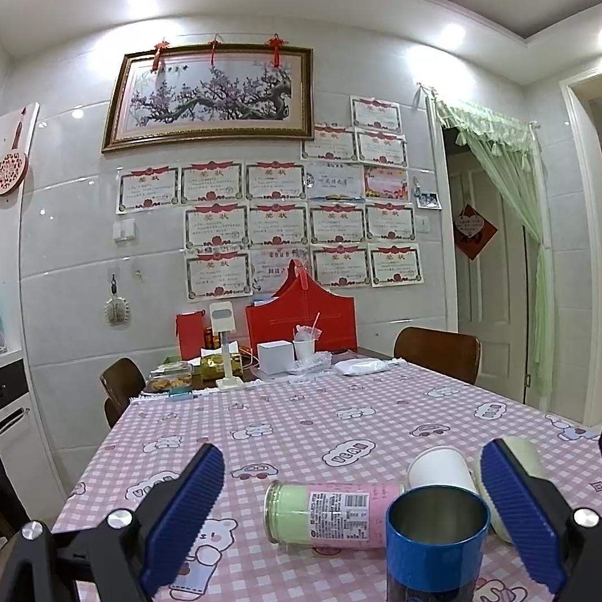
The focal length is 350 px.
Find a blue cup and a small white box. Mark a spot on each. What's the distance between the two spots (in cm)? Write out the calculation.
Blue cup: pixel (437, 527), depth ≈ 22.1 cm
Small white box: pixel (277, 356), depth ≈ 106.5 cm
Offset in the image plane ≈ 30.6 cm
Depth offset = 106.5 − 22.1 = 84.4 cm
Straight-line distance = √(offset in the image plane² + depth offset²) = √(30.6² + 84.4²) = 89.8 cm
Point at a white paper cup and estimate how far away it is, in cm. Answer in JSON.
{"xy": [440, 465], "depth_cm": 34.2}
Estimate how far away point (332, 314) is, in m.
1.321
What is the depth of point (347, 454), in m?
0.515
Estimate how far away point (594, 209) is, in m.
1.670
